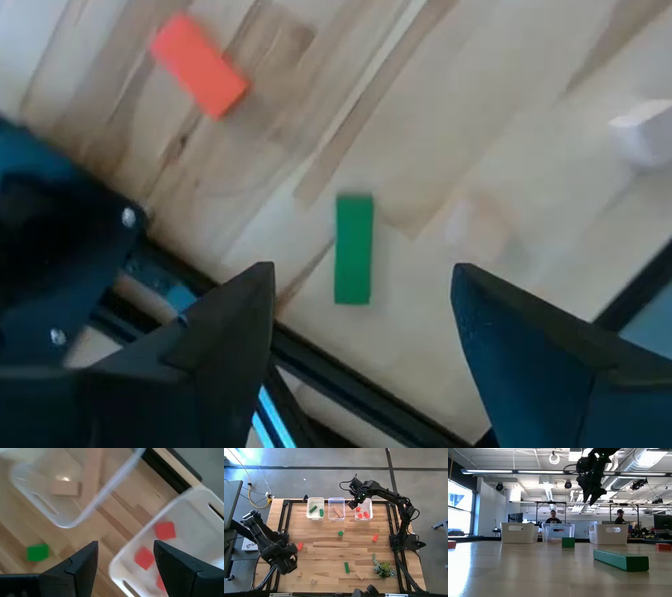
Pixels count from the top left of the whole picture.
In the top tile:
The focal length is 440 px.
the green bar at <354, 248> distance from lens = 29.8cm
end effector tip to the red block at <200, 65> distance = 20.9cm
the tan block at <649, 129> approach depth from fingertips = 15.9cm
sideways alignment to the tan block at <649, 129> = right: 17.6cm
